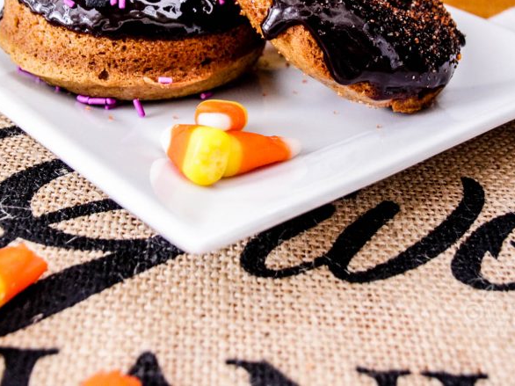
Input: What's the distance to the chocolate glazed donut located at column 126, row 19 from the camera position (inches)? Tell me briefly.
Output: The camera is 15.3 inches from the chocolate glazed donut located at column 126, row 19.
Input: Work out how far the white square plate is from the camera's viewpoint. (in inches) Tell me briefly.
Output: Looks like 16.1 inches.
